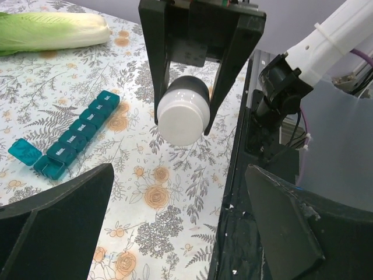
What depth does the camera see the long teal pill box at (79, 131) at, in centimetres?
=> 39.6 centimetres
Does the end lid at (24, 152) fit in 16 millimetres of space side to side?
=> nope
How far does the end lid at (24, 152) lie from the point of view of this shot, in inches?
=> 13.5 inches
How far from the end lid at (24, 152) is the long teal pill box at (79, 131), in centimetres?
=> 8.7 centimetres
